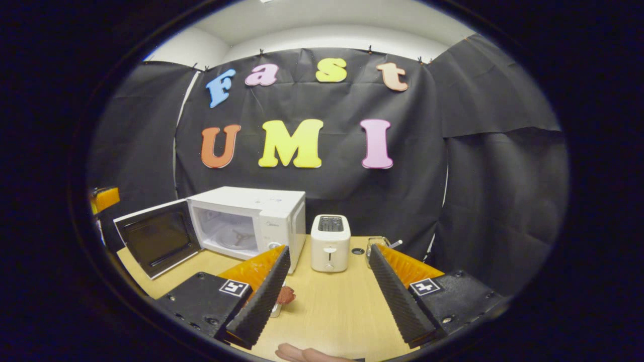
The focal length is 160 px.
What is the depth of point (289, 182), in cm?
88.5
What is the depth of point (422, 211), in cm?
80.9
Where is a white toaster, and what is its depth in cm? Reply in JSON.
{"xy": [330, 243], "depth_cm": 45.6}
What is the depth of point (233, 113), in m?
0.83
